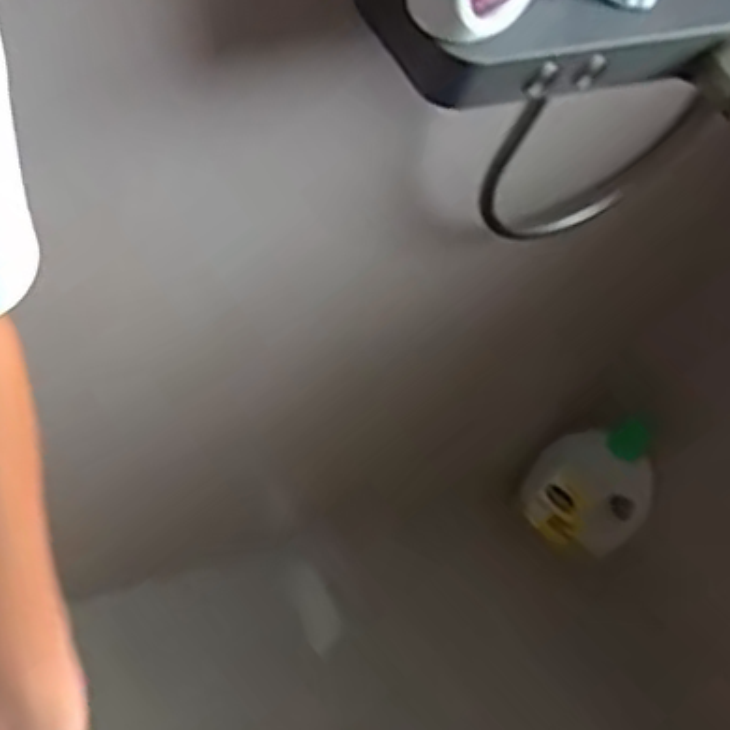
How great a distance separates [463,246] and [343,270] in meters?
0.22

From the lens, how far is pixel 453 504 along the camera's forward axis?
1.98 m

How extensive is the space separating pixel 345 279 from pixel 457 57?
4.243ft

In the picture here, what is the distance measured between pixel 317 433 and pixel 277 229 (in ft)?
4.12

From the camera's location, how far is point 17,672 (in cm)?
52.4

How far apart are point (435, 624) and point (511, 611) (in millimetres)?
157

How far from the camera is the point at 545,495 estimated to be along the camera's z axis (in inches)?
64.77

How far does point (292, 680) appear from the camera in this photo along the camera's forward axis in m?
2.54

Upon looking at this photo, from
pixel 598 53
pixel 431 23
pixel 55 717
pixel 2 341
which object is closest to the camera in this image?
pixel 2 341

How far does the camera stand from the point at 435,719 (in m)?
2.20

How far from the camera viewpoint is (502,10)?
66.2 centimetres

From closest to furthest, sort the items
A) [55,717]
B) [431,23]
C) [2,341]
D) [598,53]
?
[2,341], [55,717], [431,23], [598,53]

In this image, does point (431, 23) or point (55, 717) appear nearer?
point (55, 717)

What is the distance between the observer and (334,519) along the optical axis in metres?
2.15

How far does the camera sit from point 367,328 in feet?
6.69

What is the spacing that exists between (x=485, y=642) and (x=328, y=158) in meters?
1.29

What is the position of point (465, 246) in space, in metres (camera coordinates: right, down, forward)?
(0.173, -0.212, 1.912)

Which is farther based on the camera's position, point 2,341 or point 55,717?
point 55,717

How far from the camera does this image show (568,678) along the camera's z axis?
192.6cm

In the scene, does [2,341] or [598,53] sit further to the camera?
[598,53]

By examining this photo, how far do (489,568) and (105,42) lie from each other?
1.37 m

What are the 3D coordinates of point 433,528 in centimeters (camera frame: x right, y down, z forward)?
(11.8, 29.1, 200.0)

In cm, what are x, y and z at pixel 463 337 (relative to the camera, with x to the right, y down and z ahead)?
(17.8, -5.4, 203.3)
